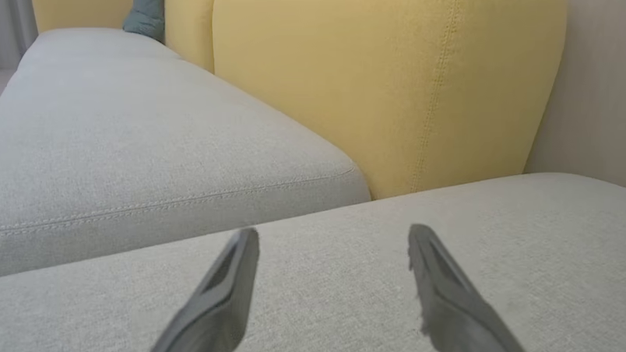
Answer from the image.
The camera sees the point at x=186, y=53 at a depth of 170.1 centimetres.
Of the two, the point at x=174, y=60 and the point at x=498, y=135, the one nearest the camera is the point at x=498, y=135.
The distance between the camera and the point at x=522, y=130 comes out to 65.2 centimetres.
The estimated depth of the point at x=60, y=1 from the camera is 221.4 centimetres.
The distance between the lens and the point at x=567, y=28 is 65.4 centimetres.
